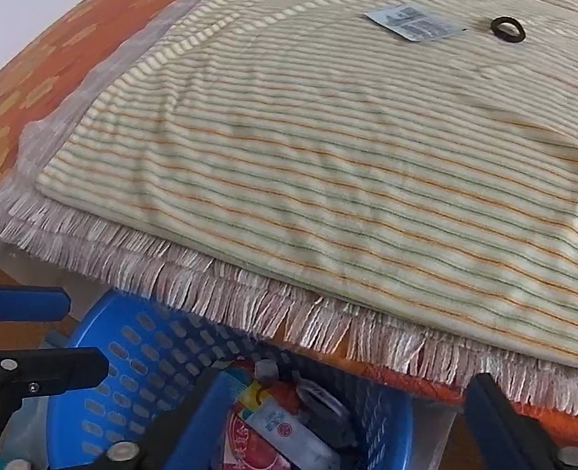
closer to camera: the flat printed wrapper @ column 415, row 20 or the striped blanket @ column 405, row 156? The striped blanket, by the look of it.
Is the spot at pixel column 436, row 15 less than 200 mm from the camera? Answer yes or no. No
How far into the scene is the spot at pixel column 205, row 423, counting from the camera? The spot at pixel column 205, row 423 sits about 92 mm away.
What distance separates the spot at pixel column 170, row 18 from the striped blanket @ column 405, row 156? I get 376 mm.
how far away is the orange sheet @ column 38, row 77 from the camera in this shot It's about 479 mm away.
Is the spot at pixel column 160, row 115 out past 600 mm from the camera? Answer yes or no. No
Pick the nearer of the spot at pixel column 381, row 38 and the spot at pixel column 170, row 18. That's the spot at pixel column 381, row 38.
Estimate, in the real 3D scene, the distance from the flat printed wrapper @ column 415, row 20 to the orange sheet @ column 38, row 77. approx 522 mm
